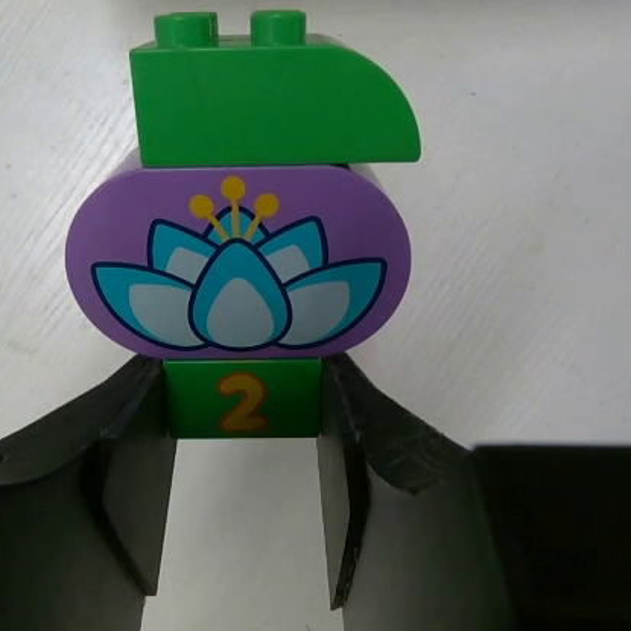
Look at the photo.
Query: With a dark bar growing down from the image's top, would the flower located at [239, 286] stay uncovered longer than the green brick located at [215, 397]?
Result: no
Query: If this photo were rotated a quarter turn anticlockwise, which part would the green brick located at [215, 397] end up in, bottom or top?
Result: bottom
